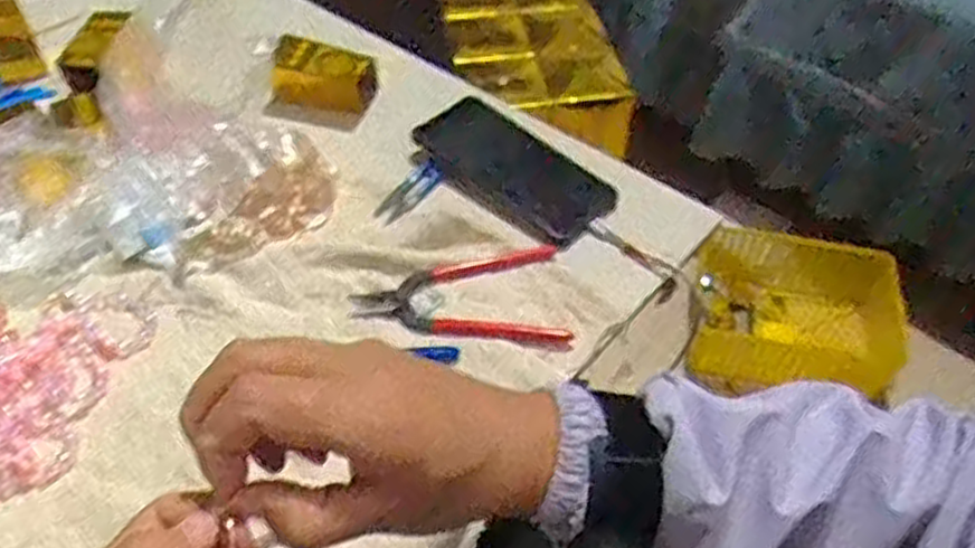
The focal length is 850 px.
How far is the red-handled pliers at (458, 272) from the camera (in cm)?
58.8
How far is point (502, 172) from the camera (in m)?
0.666
